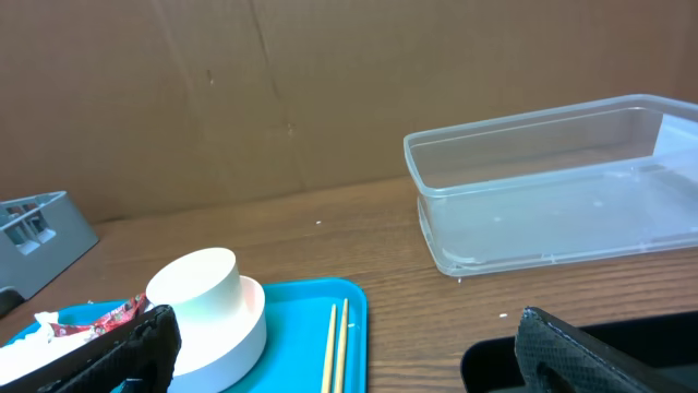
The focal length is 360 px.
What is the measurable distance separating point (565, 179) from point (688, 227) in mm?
151

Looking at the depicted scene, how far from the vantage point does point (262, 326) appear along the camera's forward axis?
31.4cm

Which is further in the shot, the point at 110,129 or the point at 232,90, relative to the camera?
the point at 110,129

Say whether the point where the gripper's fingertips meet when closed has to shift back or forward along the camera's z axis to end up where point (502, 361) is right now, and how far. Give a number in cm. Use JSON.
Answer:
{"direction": "forward", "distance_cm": 14.9}

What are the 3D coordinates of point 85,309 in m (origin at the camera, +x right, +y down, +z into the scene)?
(-0.317, 0.139, 0.426)

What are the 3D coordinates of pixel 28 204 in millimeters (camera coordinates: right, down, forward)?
(-561, 17, 620)

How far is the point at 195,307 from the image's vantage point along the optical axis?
278mm

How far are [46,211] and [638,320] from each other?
0.756m

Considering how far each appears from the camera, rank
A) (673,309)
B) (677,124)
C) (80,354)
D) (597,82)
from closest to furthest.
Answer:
(80,354), (673,309), (677,124), (597,82)

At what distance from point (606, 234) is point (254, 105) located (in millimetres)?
514

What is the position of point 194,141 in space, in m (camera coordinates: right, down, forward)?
(-0.269, -0.095, 0.627)

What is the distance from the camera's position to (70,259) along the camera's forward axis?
0.591m

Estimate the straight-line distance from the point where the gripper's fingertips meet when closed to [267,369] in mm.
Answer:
256

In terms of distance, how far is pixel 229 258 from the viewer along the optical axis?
0.321 meters

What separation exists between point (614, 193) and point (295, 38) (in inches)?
18.00

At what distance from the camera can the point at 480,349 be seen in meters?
0.238

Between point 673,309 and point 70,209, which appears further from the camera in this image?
point 70,209

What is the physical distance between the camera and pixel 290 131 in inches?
23.92

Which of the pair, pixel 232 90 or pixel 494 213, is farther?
pixel 232 90

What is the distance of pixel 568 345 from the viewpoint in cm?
7.3

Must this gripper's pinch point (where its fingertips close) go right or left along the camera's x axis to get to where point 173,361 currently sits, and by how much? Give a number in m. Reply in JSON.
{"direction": "left", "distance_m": 0.046}

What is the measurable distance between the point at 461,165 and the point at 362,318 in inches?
10.71

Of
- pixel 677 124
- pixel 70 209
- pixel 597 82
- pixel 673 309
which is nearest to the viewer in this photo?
pixel 673 309

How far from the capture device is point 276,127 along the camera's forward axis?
60.6cm

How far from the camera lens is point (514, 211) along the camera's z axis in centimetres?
33.9

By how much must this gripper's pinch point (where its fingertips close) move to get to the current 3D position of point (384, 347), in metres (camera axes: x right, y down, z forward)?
(0.034, 0.100, 0.217)

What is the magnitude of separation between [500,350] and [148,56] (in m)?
0.625
